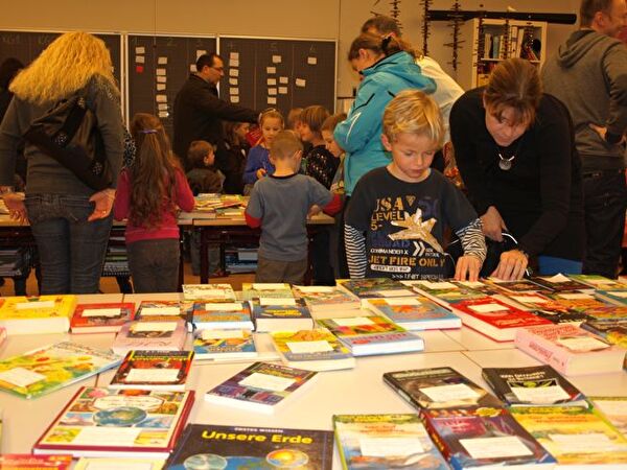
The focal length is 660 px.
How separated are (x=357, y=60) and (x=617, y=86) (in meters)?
1.08

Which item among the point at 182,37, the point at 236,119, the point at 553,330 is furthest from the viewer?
the point at 182,37

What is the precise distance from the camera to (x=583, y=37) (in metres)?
2.87

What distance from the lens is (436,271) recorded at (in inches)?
86.1

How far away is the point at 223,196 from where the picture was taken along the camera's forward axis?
4691 millimetres

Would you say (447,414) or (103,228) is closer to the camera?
(447,414)

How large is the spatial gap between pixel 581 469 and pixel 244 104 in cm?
700

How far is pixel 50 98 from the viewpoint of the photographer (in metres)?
2.64

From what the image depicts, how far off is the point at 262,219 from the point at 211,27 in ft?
15.0

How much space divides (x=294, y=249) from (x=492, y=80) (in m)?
1.77

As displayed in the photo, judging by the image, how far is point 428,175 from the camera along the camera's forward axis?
229cm

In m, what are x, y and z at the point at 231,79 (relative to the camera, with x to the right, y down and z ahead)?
(-0.93, -1.76, 7.52)

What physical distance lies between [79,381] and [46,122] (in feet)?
5.25

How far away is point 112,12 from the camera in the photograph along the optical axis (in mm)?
7301

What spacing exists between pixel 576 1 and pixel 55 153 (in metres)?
7.42

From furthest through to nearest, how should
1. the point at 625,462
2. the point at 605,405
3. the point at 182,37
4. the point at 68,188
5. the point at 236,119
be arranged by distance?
the point at 182,37, the point at 236,119, the point at 68,188, the point at 605,405, the point at 625,462

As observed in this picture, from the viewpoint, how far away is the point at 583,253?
236 centimetres

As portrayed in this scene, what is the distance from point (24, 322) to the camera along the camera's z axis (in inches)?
60.9

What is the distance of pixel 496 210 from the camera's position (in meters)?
2.41

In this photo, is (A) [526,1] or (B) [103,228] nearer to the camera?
(B) [103,228]

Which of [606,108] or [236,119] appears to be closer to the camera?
[606,108]

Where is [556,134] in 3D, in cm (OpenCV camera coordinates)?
(78, -32, 213)

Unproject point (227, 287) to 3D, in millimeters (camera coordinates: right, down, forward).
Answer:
(-250, 153, 1925)
